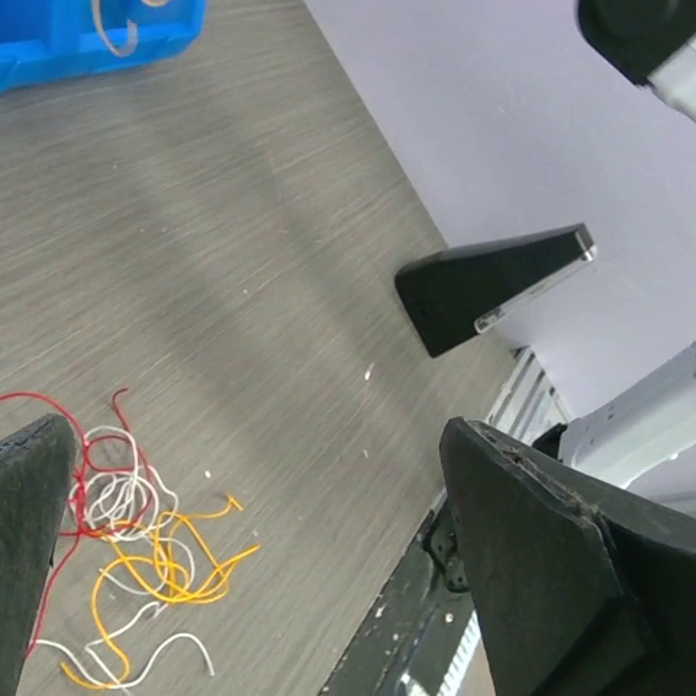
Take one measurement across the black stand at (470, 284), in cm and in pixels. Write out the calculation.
True size ≈ 20.2 cm
Endpoints: (410, 317), (581, 225)
Size in the image = √((581 − 410)² + (317 − 225)²) = 194 px
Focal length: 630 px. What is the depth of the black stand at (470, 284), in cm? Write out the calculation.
Depth = focal length × true size / size in the image = 630 × 20.2 / 194 = 65.6 cm
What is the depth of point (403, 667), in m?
0.550
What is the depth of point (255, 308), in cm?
57.3
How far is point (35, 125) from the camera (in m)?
0.480
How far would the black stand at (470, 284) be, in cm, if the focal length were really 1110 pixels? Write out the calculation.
Depth = focal length × true size / size in the image = 1110 × 20.2 / 194 = 115.6 cm
